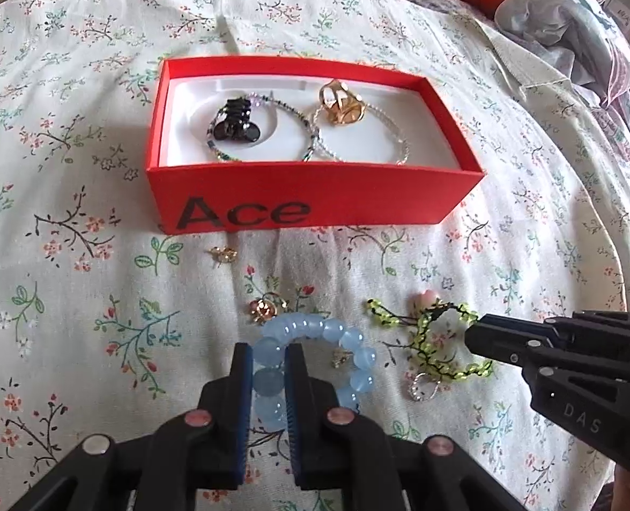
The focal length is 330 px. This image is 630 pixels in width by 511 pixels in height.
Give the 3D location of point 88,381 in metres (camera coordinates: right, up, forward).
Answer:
(-0.108, -0.062, 0.124)

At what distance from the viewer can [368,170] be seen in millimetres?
151

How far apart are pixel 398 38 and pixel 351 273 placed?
14.78 inches

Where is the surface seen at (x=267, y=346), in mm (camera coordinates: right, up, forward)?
(-18, -35, 122)

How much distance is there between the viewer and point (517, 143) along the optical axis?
32.7 cm

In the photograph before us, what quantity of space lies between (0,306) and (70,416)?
0.07m

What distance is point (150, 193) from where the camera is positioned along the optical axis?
0.581 feet

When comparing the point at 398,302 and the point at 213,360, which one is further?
the point at 398,302

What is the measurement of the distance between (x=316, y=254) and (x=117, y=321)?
11.2 centimetres

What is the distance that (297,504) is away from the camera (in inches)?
4.94

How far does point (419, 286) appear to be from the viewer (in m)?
0.20

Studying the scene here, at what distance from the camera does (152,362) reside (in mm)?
139

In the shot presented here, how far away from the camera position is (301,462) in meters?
0.07

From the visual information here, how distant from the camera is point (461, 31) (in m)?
0.43

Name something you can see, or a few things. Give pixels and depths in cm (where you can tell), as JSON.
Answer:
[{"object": "soft bedspread", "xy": [13, 235], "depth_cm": 13.3}, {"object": "blue bead bracelet", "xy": [313, 334]}, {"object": "red box", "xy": [313, 203], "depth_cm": 17.0}]

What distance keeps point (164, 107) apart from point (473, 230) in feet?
0.74

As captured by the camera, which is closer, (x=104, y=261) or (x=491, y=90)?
(x=104, y=261)

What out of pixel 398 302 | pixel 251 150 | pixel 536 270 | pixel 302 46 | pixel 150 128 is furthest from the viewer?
pixel 302 46
